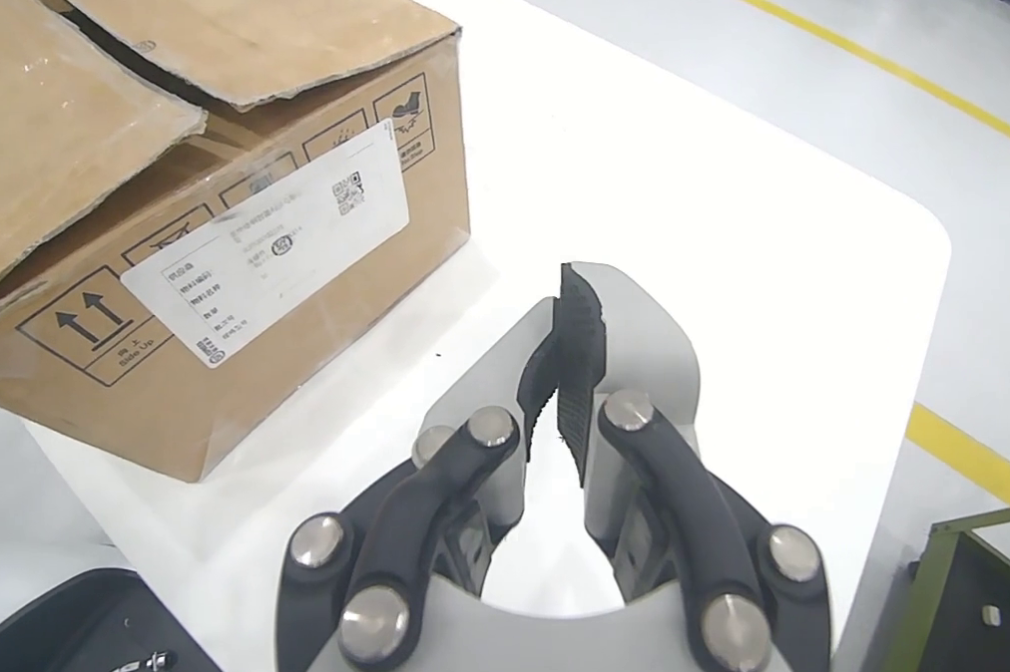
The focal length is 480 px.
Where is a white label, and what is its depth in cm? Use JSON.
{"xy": [222, 284], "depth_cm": 20.4}
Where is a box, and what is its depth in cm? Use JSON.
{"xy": [205, 142], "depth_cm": 17.8}
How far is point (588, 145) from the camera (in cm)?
43.7
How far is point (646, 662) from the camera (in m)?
0.057
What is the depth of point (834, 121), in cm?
159.3
